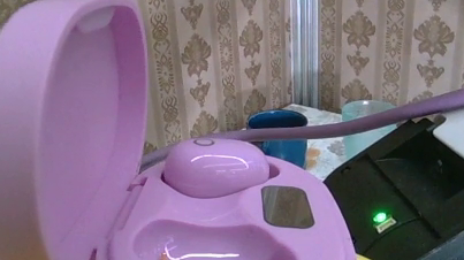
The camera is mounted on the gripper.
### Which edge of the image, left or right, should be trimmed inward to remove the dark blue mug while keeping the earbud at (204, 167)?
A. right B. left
A. right

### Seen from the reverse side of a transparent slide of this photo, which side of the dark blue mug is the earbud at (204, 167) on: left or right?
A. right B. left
A. right

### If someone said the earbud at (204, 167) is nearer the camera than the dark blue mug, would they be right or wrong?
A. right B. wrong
A. right

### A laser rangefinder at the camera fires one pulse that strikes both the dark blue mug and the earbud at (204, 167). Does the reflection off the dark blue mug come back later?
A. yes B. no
A. yes

